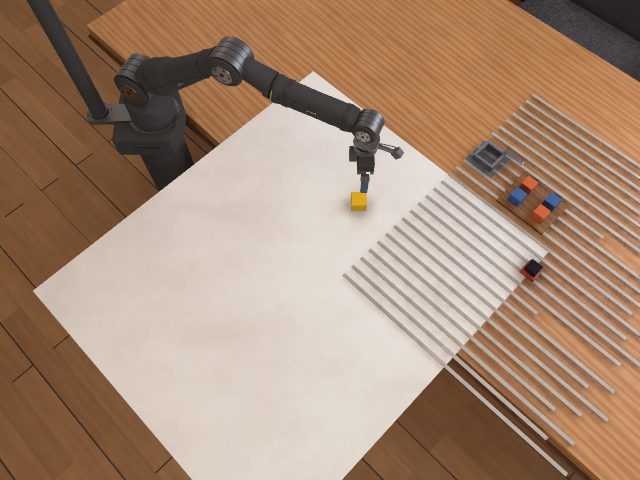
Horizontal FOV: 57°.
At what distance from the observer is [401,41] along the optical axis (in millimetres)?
2246

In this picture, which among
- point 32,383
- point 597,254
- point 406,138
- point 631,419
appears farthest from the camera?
point 32,383

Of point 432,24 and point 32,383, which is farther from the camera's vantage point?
point 32,383

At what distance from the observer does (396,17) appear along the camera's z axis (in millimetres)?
2300

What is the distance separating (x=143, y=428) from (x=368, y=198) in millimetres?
1306

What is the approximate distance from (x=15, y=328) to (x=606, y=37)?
2.847 m

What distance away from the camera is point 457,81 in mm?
2158

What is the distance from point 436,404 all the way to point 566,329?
796 mm

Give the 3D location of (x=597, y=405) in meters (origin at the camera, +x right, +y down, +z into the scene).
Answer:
(0.775, 0.462, 1.648)

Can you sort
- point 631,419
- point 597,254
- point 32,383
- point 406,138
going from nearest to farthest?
point 631,419 < point 597,254 < point 406,138 < point 32,383

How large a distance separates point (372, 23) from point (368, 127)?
96.3 centimetres

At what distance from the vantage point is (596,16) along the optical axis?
8.557 feet

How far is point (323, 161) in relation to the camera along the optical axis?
2009mm

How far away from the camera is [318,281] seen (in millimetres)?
1817

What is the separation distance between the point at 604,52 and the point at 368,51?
1.075m

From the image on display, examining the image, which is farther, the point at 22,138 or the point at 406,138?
the point at 22,138

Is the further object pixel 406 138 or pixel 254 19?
pixel 254 19

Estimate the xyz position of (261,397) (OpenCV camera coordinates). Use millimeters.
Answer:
(-165, 445, 1665)

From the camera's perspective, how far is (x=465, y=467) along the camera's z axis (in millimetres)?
2277

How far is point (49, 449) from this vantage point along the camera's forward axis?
2.324m

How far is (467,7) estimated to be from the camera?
231.9 cm

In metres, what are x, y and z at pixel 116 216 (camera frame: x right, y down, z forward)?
(-0.958, -0.111, 2.777)

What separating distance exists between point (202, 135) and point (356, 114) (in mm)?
784
